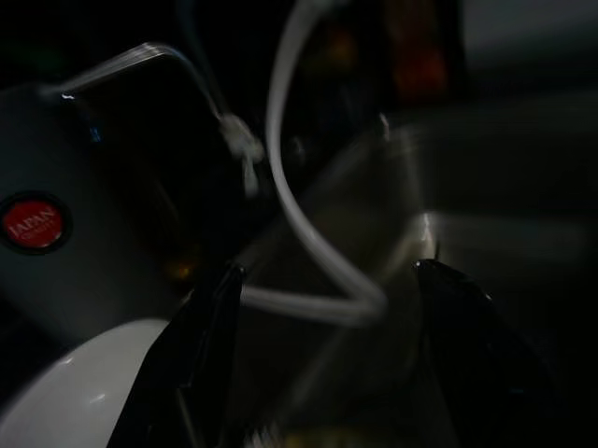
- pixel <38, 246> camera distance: 29.5 centimeters.
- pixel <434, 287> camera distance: 9.3 centimeters.
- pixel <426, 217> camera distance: 63.2 centimeters.
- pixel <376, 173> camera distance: 57.8 centimeters.
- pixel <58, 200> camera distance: 30.6 centimeters.
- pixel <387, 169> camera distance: 59.3 centimeters.
